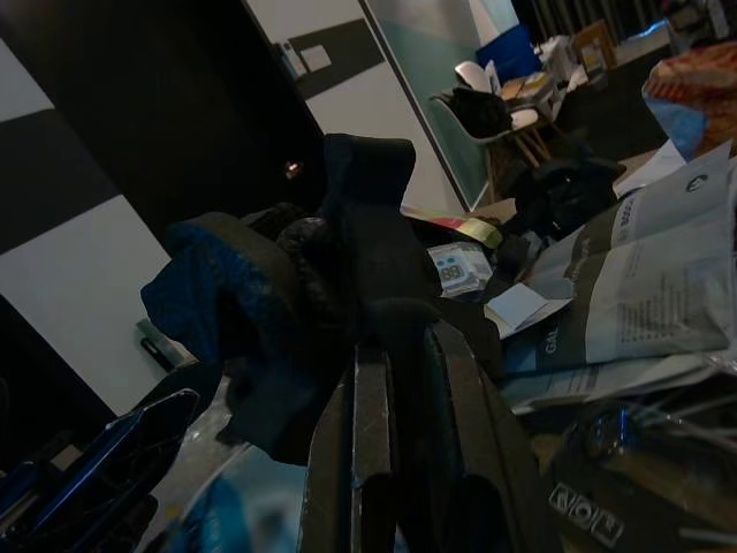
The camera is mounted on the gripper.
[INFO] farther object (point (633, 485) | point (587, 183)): point (587, 183)
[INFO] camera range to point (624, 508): 0.184 meters
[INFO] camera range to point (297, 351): 0.113 meters
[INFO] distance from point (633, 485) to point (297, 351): 0.160 meters
